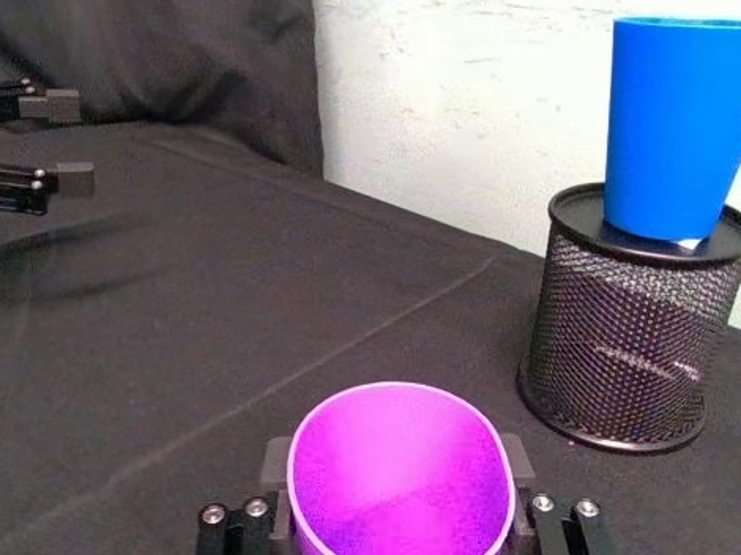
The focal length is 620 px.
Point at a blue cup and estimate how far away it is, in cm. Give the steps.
Pixel: (694, 81)
Edges: (693, 238), (705, 21)
Span in pixels = √((705 - 693)² + (238 - 21)²) = 217 px
Physical span ≈ 8.4 cm
Distance from the camera = focal length × physical span / span in pixels = 620 × 8.4 / 217 = 24.0 cm
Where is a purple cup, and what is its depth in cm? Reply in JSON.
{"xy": [401, 486], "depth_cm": 17.1}
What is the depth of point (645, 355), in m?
0.253
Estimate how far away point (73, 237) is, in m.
0.482
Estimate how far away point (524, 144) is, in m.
0.749
